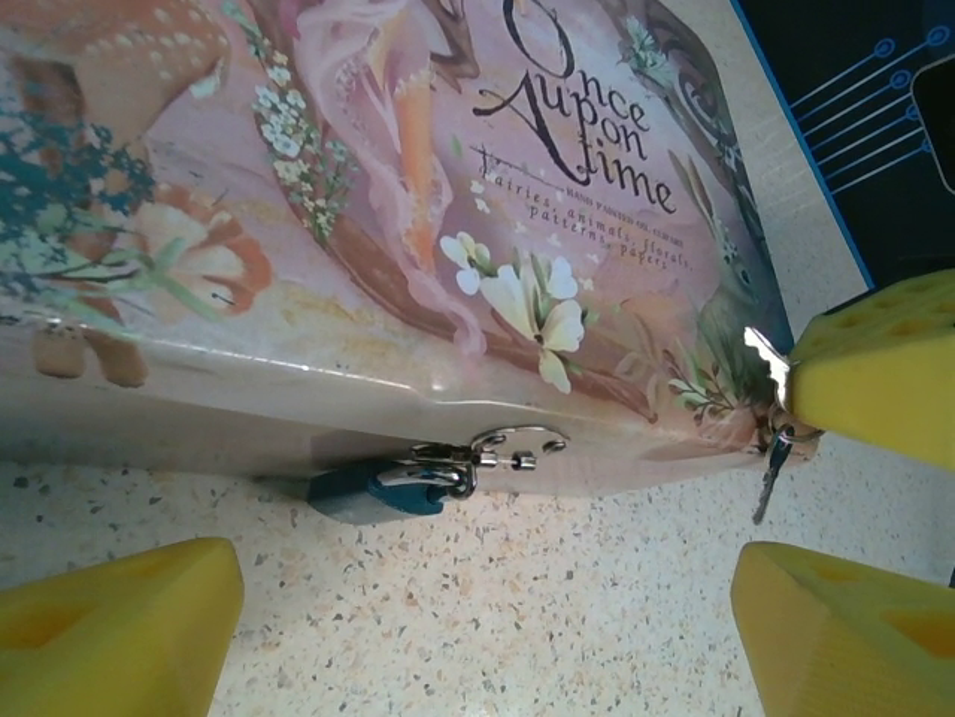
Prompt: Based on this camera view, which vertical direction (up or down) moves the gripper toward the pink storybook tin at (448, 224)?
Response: Up

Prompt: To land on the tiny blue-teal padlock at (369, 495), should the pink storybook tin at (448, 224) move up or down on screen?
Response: Down

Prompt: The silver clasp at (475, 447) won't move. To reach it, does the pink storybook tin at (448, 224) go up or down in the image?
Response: Down

